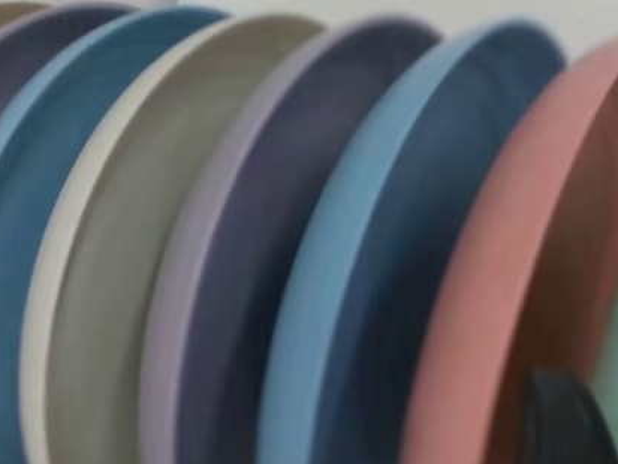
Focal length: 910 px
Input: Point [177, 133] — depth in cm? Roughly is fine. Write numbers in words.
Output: Twenty-six centimetres
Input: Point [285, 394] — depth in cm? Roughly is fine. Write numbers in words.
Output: Twenty centimetres
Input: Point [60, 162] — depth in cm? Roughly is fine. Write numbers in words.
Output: Twenty-seven centimetres
